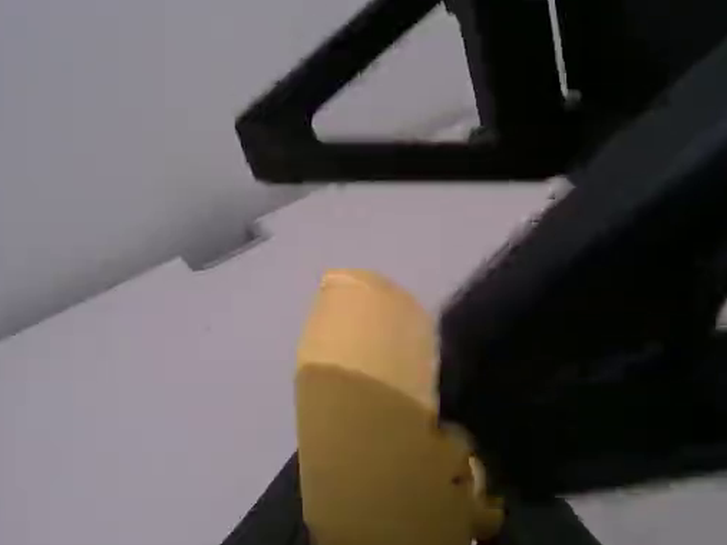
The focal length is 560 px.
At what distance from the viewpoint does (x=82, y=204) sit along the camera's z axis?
42.2 centimetres

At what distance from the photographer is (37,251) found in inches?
16.58

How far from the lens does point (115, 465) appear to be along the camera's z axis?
13.17 inches

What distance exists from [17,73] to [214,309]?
0.194m

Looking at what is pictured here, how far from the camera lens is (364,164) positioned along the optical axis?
12.3 centimetres

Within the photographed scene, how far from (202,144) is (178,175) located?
32 millimetres

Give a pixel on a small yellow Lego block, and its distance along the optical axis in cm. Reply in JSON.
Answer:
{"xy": [382, 476], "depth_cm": 6.1}

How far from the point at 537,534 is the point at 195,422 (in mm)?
320

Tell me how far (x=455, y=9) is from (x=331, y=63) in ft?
0.117

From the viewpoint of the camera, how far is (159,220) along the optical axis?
1.526 feet

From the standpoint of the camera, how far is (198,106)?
1.425 ft

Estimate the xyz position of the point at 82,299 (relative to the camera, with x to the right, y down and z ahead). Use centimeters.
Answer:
(-22.1, 2.1, 45.9)

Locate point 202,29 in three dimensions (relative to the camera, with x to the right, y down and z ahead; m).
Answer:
(-0.116, -0.176, 0.407)

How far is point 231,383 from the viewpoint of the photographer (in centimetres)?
36.9

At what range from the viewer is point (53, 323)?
1.398ft

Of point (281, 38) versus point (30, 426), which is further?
point (281, 38)

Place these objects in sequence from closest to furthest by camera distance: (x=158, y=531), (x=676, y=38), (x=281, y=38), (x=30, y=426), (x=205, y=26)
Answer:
(x=676, y=38) → (x=158, y=531) → (x=30, y=426) → (x=205, y=26) → (x=281, y=38)

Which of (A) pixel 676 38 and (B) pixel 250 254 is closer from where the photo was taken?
(A) pixel 676 38
